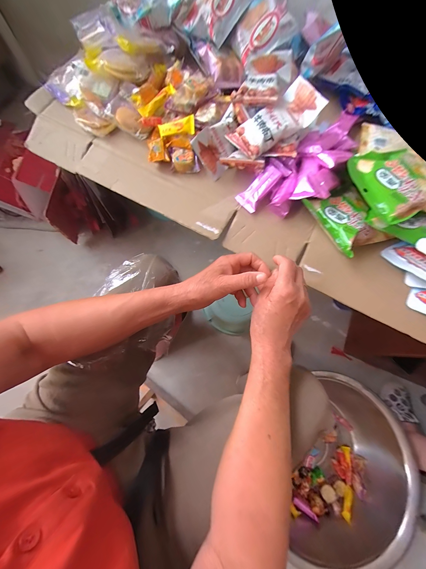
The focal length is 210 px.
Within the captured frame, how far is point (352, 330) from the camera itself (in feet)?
2.579

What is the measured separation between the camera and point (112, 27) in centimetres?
44.9

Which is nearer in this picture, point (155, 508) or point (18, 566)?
point (18, 566)

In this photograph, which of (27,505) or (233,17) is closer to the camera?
(27,505)

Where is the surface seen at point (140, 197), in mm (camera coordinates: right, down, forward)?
(-144, -174, 419)

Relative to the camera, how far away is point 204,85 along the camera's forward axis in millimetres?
383

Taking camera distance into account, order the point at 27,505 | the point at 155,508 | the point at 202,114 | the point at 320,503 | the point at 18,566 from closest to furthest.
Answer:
the point at 18,566
the point at 27,505
the point at 155,508
the point at 202,114
the point at 320,503

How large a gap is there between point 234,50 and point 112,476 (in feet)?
2.536

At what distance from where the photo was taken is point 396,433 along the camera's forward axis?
57.0cm

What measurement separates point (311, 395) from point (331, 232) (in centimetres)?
25.3

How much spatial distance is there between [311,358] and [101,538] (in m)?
0.731

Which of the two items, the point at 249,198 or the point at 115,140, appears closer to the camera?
the point at 249,198

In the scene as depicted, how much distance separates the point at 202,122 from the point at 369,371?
931mm

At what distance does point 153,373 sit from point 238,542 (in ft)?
1.938

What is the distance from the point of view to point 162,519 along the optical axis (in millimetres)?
274

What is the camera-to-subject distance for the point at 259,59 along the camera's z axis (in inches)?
14.56

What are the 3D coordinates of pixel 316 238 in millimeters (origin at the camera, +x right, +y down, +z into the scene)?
(187, -82, 379)

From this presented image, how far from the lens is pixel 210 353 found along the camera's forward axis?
2.508 feet

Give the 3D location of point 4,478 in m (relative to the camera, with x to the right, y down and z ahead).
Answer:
(-0.183, 0.169, 0.184)

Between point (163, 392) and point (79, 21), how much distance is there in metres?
0.978

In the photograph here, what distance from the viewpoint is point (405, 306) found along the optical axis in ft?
1.138

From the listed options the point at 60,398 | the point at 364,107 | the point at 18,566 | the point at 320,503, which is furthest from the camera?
the point at 320,503

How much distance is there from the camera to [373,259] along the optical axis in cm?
36.9
